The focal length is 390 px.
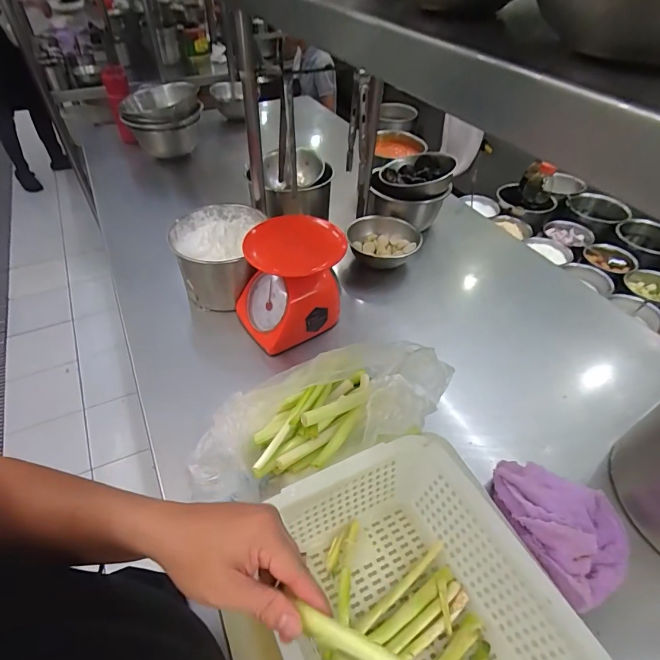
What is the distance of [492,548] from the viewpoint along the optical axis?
1.252 feet

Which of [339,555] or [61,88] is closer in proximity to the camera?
[339,555]

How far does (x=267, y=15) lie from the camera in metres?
0.506

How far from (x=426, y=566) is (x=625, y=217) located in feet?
3.876

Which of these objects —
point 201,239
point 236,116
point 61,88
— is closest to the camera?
point 201,239

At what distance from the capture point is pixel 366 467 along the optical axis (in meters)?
0.418

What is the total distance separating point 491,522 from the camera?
380 mm

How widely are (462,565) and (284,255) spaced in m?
0.473

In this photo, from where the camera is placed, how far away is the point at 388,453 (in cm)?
42.7

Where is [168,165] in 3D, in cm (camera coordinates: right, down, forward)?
(-50.5, -49.9, 124.3)

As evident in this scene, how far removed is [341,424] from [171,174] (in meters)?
1.091

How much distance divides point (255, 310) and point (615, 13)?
1.928ft

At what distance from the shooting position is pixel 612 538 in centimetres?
47.6

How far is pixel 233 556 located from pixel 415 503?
0.960 ft

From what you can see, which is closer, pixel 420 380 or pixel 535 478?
pixel 420 380

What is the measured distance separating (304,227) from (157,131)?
78.0 cm

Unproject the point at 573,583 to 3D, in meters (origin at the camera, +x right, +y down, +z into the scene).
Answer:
(0.261, 0.275, 0.416)

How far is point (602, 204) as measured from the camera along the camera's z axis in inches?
48.29

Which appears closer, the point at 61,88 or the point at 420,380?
the point at 420,380

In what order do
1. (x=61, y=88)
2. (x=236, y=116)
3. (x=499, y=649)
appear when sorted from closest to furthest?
1. (x=499, y=649)
2. (x=236, y=116)
3. (x=61, y=88)

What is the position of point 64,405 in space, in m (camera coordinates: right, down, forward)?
(-1.188, 0.344, 1.657)

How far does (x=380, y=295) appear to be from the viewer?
0.850 meters

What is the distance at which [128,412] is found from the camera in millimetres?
1635
